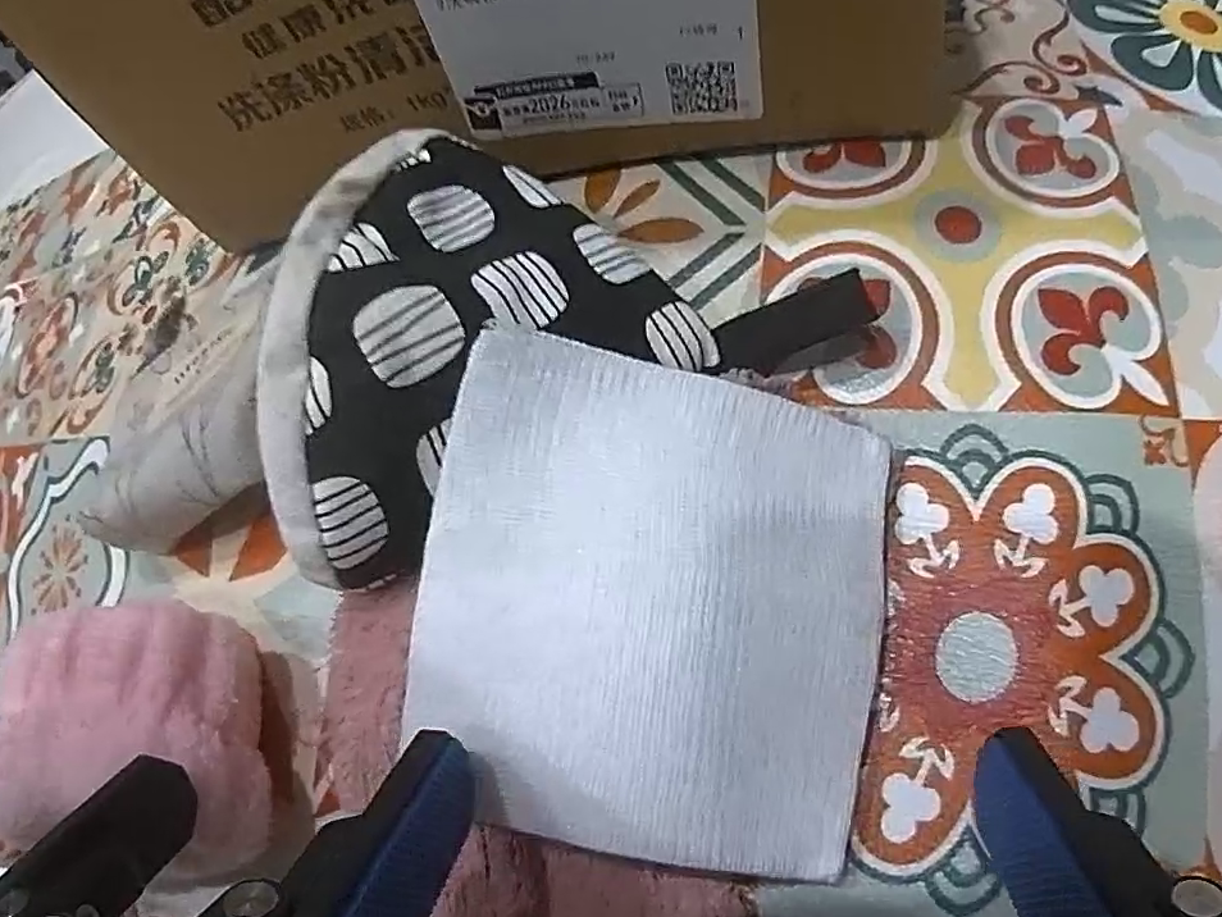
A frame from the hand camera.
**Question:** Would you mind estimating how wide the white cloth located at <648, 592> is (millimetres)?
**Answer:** Approx. 77 millimetres

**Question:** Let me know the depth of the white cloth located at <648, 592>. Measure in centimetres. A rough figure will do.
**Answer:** Approx. 12 centimetres

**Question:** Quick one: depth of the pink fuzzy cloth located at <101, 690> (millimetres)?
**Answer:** Approx. 119 millimetres

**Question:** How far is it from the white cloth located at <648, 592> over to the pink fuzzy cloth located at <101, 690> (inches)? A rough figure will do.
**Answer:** Approx. 4 inches

